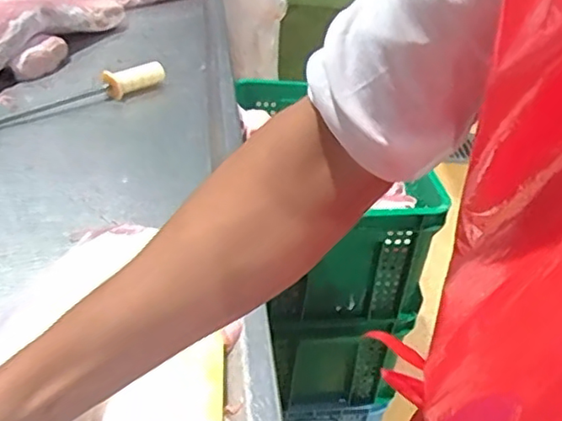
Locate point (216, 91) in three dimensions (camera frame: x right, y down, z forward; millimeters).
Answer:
(-117, -217, 1121)

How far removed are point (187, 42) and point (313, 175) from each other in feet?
3.651

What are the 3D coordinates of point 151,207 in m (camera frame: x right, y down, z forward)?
(-0.171, -0.004, 0.817)

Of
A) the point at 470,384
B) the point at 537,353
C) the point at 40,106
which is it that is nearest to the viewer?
the point at 537,353

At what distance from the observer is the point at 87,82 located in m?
1.130

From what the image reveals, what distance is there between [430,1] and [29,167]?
0.741 metres

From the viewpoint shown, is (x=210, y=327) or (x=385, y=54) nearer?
(x=385, y=54)

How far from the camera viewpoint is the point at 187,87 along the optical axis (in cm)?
114.3

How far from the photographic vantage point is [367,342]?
118.2 cm

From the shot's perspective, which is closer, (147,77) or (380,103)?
(380,103)

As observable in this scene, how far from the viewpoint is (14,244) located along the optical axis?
0.740m

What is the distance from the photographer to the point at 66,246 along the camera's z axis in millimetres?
753

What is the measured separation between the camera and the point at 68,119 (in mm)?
1015

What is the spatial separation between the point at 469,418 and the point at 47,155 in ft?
2.677

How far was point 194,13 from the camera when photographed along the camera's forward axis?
156.2 centimetres

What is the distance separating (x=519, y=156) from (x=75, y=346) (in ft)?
0.815

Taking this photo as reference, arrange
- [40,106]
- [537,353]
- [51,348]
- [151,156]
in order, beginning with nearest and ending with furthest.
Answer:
[537,353] → [51,348] → [151,156] → [40,106]

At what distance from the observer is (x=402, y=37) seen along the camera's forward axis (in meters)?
0.296

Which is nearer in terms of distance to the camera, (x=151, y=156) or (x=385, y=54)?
(x=385, y=54)

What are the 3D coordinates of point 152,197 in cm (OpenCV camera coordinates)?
(-17.4, -1.7, 83.8)

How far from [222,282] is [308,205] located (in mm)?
66

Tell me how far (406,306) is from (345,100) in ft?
2.839

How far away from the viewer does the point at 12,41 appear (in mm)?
1112
